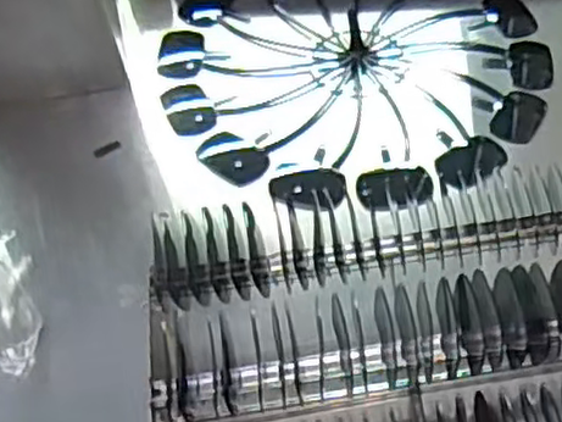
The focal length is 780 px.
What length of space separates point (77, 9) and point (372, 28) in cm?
24.9

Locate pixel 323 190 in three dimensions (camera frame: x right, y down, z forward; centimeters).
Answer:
(3.5, -1.4, 61.4)

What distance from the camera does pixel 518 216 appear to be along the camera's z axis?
580 mm

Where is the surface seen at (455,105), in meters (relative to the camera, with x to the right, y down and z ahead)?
(0.146, -0.087, 0.649)

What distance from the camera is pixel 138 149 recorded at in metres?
0.658

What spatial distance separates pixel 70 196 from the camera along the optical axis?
63.7 cm

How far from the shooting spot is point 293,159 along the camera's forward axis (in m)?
0.636

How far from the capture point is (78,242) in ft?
1.991

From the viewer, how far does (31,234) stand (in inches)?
24.41

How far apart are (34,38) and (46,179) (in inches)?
4.06

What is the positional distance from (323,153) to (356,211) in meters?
0.058

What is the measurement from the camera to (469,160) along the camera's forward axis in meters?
0.615

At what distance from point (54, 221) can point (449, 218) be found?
29.3 cm

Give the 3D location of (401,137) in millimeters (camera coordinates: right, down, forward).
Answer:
(99, -59, 637)

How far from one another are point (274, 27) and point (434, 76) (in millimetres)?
154

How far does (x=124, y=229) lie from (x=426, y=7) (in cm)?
34.7

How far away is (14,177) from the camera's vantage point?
0.657 metres

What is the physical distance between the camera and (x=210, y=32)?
74.1 cm
